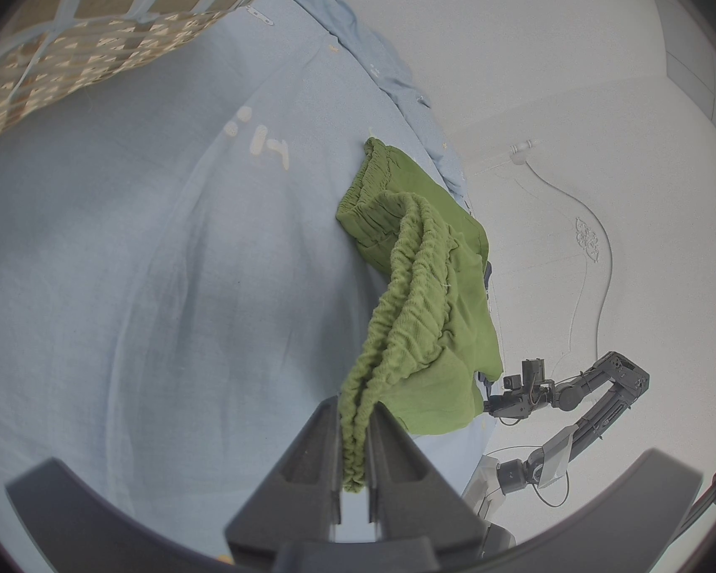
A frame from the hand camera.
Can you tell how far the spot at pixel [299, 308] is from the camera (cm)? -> 11.7 cm
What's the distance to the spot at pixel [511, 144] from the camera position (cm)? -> 107.6 cm
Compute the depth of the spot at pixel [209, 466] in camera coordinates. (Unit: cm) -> 5.9 cm
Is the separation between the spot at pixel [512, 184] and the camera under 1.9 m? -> yep
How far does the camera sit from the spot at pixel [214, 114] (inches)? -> 3.5 in
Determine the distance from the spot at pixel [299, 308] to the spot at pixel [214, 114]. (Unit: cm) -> 12.5 cm
